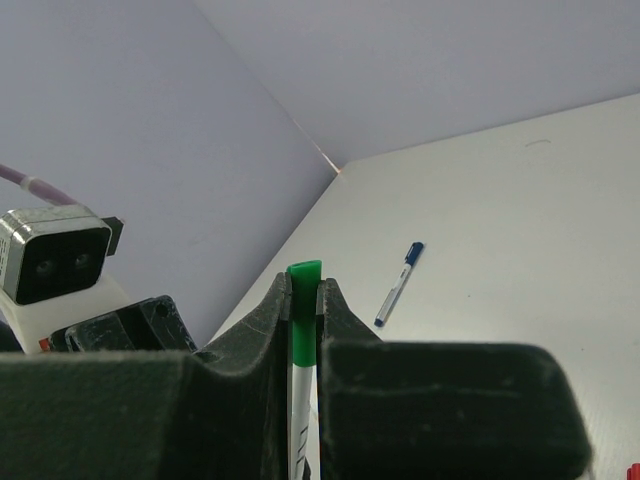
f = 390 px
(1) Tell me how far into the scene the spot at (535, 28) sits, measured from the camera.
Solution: 52.0 cm
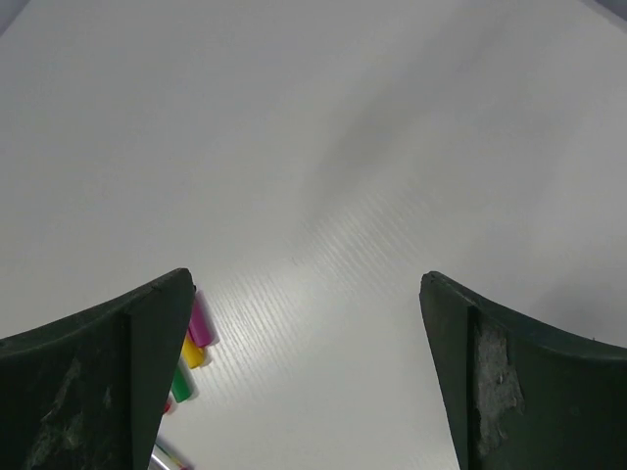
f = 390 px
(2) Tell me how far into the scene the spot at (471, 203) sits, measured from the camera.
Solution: 23.7 cm
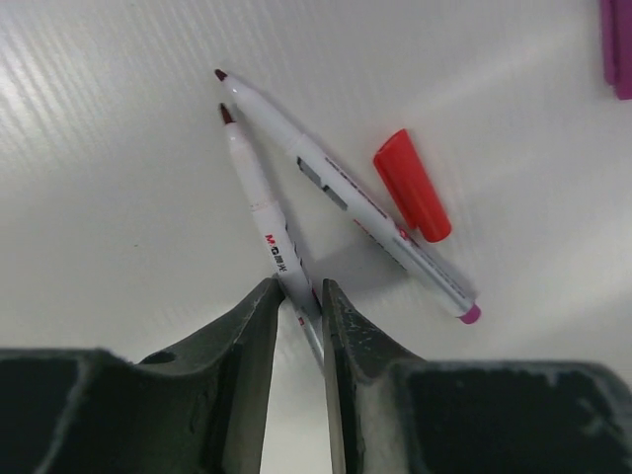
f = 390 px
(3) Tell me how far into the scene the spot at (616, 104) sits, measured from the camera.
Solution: 13.7 cm
